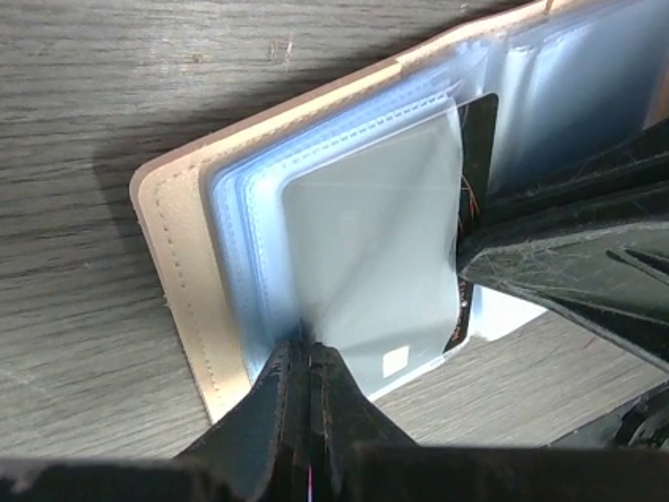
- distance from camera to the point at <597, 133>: 0.173 metres
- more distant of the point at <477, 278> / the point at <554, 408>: the point at <554, 408>
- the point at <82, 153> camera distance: 0.102 metres
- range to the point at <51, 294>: 0.112 metres
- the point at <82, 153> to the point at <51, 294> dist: 0.028 metres
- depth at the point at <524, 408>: 0.270 metres
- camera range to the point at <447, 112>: 0.133 metres
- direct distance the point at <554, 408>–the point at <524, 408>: 0.029 metres
